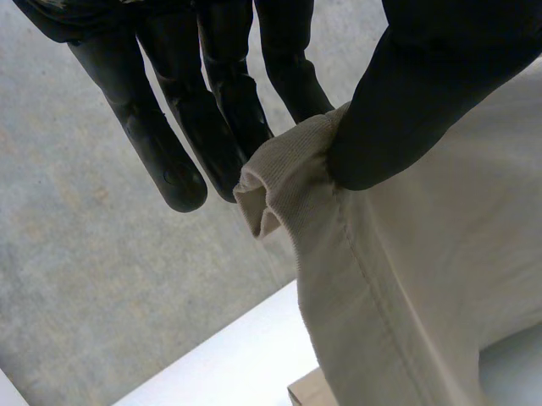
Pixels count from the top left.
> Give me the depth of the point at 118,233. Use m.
0.716 metres
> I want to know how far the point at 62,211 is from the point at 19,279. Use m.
0.155 metres
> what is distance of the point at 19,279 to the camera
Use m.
0.653 metres
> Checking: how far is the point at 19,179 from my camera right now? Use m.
0.651 metres
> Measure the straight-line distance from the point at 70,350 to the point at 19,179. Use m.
0.365 metres
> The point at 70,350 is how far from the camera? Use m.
0.687 metres
